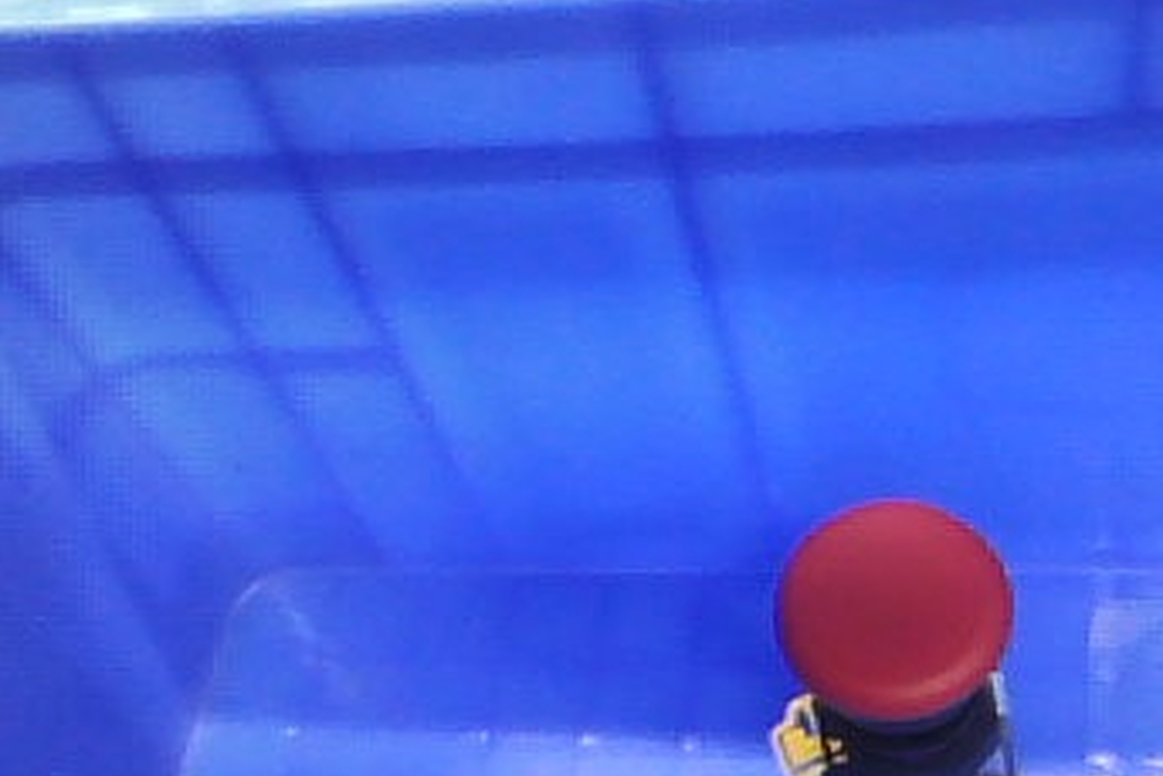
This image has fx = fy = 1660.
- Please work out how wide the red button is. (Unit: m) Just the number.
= 0.036
